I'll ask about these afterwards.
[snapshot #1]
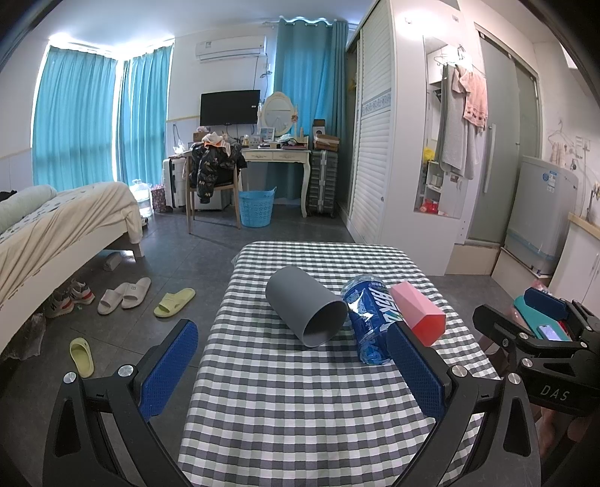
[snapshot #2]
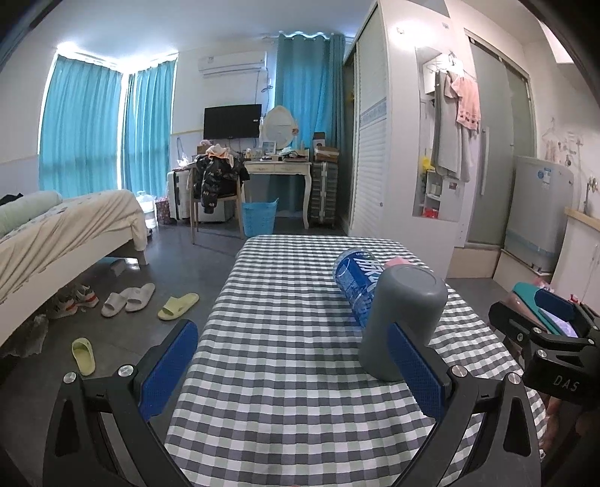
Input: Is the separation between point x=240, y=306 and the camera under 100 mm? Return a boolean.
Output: false
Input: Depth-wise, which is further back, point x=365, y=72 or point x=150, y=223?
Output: That would be point x=150, y=223.
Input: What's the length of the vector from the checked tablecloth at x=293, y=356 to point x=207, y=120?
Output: I'd say 2989 mm.
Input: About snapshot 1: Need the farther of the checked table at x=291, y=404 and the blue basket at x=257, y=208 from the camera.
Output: That's the blue basket.
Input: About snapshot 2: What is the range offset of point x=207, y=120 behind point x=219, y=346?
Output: Around 2148 mm deeper.
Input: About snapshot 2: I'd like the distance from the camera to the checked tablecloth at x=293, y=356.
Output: Estimated at 227 mm.
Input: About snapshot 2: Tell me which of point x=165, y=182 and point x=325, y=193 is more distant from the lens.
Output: My answer is point x=165, y=182.
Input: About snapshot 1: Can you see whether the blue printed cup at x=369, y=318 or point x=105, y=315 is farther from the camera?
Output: Farther: point x=105, y=315
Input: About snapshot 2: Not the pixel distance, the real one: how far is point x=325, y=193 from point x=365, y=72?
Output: About 1309 mm, straight-line.
